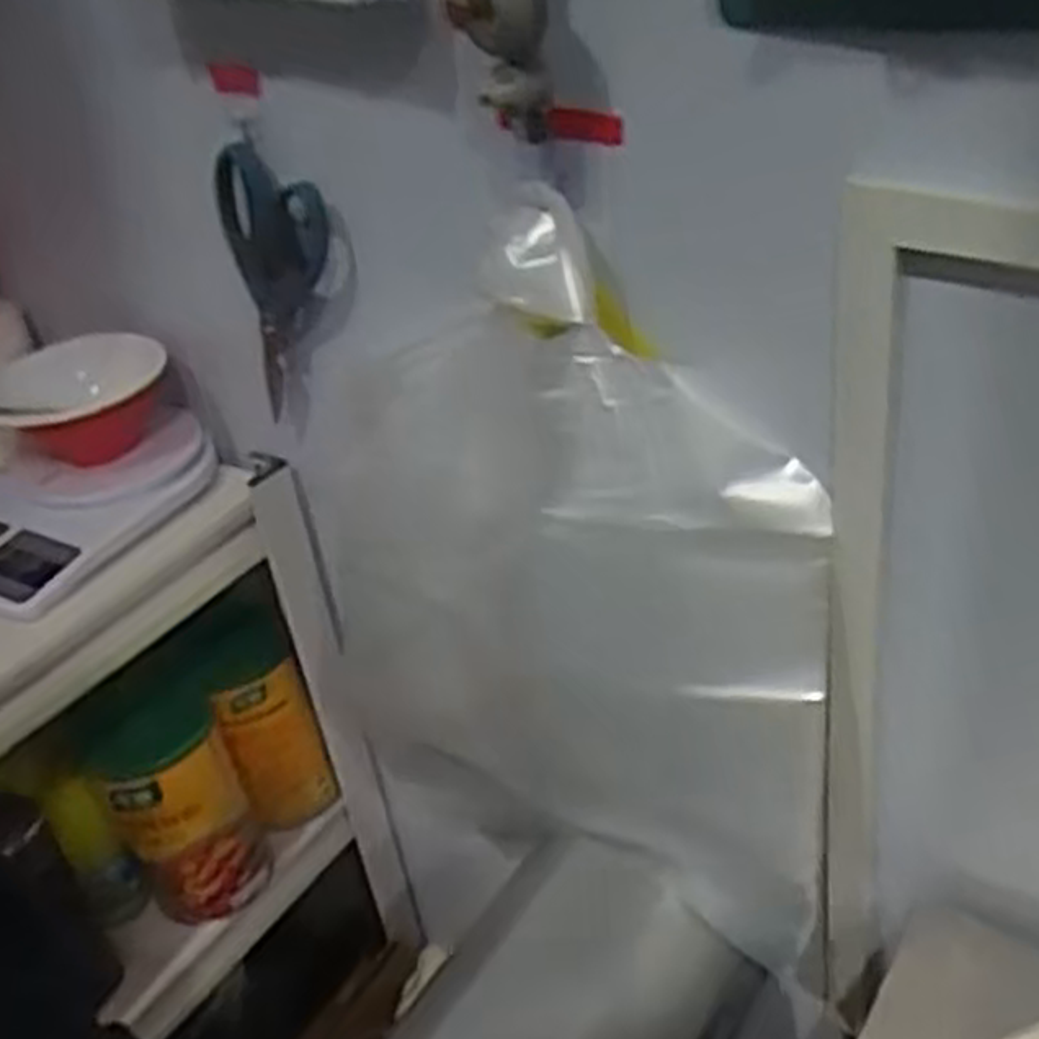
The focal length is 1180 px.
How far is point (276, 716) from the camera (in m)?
1.03
